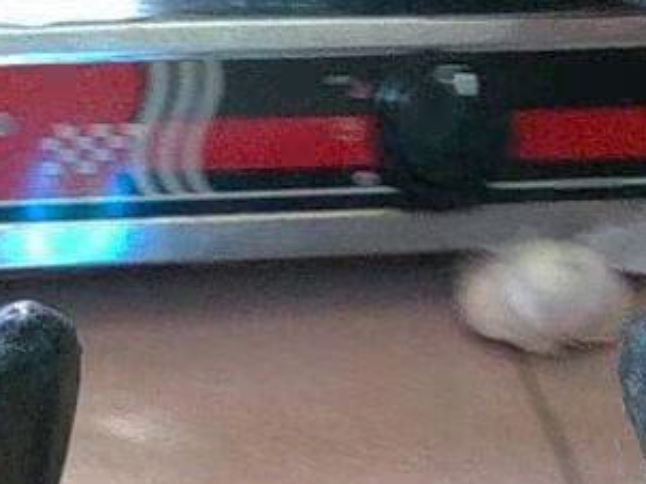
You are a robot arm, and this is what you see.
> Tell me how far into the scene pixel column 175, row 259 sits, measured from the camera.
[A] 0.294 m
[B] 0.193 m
[A]
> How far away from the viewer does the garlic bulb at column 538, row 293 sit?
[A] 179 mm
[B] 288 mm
[B]
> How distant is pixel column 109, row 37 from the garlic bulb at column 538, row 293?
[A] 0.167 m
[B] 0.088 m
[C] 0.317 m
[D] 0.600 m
[A]
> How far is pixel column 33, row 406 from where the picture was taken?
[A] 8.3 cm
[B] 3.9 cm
[A]
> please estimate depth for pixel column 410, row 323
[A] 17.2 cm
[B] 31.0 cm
[B]
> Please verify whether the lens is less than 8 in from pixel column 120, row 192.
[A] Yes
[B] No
[B]
